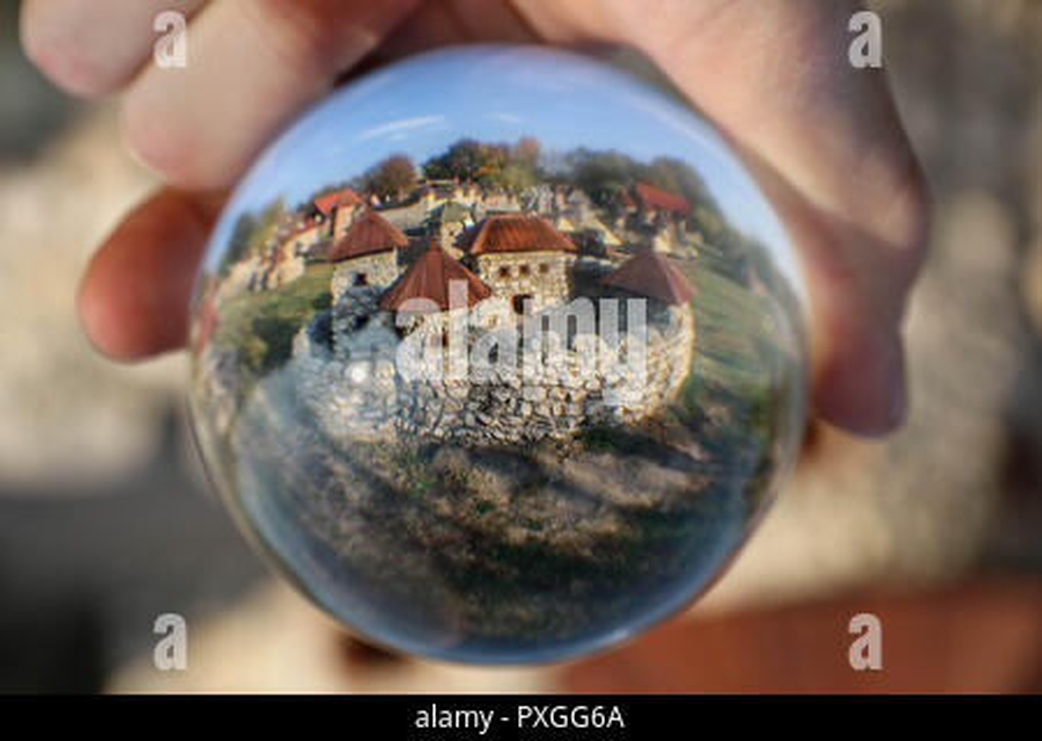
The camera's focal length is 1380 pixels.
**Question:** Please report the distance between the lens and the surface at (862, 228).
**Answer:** 9.0 inches

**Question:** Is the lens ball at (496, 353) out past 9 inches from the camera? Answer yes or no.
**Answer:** no

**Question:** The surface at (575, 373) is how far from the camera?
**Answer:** 6.7 inches

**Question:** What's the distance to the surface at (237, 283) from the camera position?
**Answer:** 7.4 inches

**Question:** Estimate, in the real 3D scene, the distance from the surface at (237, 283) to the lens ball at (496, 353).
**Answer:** 1.6 inches

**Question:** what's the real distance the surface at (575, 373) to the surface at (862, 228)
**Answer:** 3.2 inches

